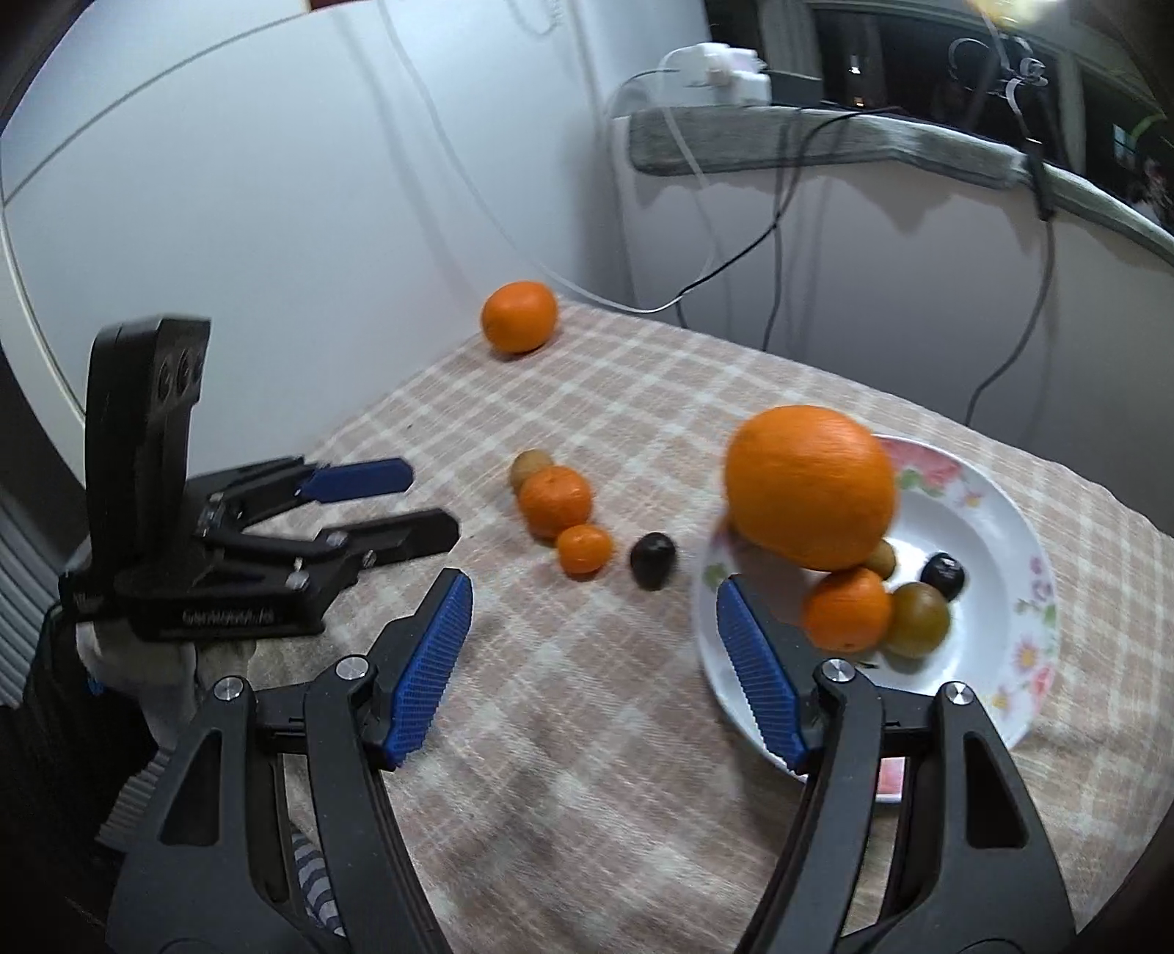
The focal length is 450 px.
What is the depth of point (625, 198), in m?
0.513
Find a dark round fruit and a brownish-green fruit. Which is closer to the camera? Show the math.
Dark round fruit: pixel (654, 555), depth ≈ 20.6 cm
Brownish-green fruit: pixel (919, 624), depth ≈ 13.6 cm
Compare the depths: 13.6 < 20.6
Closer: brownish-green fruit
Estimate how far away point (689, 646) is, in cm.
18.7
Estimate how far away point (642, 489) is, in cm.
26.2
